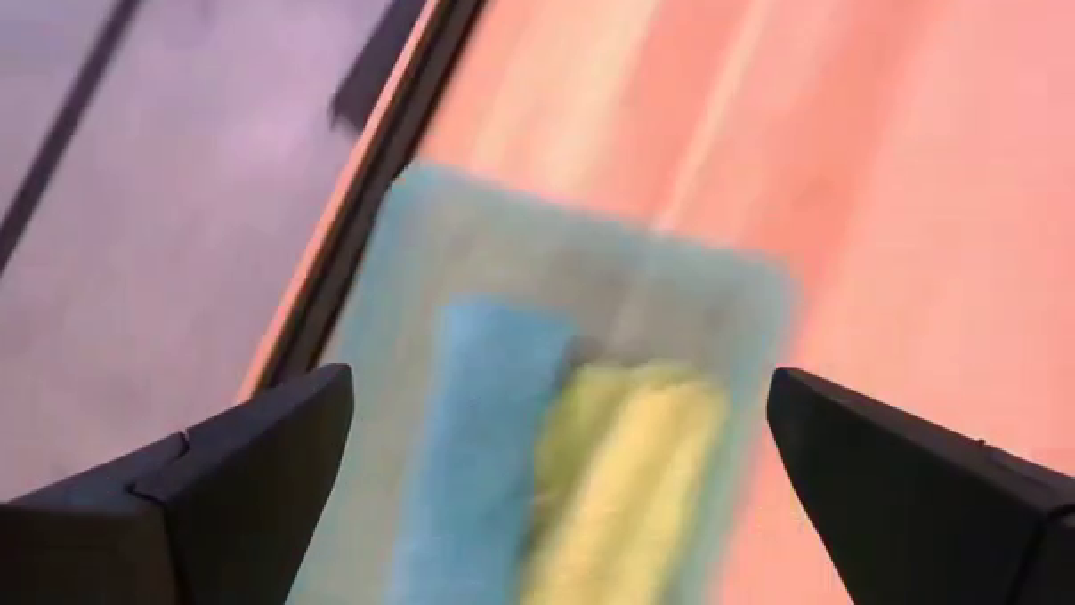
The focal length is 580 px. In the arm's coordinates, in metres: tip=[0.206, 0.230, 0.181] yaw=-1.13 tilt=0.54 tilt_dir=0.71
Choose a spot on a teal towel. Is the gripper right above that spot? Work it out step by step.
Teal towel: pixel (502, 344)
Going straight down, the gripper lands at: (590, 391)
Gap right in the image ≈ -0.047 m
Gap up in the image ≈ 0.025 m
Image right, in the arm's axes = (cos(yaw), sin(yaw)) = (cos(-1.13), sin(-1.13)) = (0.427, -0.904)
Image up, in the arm's axes = (-sin(yaw), cos(yaw)) = (0.904, 0.427)
Move = gap right × image right + gap up × image up = -0.047 × (0.427, -0.904) + 0.025 × (0.904, 0.427) = (0.003, 0.053) m
Target = tip + move = (0.206, 0.230) + (0.003, 0.053) = (0.209, 0.283) m
Distance to move = √(0.003² + 0.053²) = 0.053 m
Lined up (within 0.02 m)? 0.053 ≥ 0.02, so no
